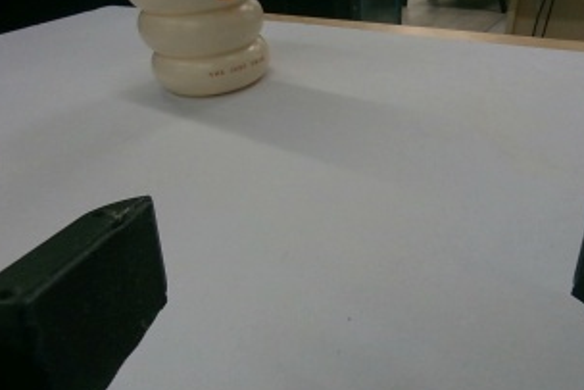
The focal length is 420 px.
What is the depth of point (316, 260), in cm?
19.2
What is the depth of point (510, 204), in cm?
21.1
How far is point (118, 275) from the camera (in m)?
0.073
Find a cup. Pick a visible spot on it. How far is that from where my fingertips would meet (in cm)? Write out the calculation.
Where the fingertips would meet: pixel (372, 241), depth ≈ 11.2 cm
Cup: pixel (202, 37), depth ≈ 31.9 cm
Forward = object depth - fingertip depth = 31.9 - 11.2 = 20.7 cm
Right of the fingertips ≈ -11.4 cm
Down from the fingertips ≈ -14.4 cm
Straight-line distance = sqrt(forward^2 + right^2 + down^2) = sqrt(20.7^2 + (-11.4)^2 + (-14.4)^2) = 27.7 cm
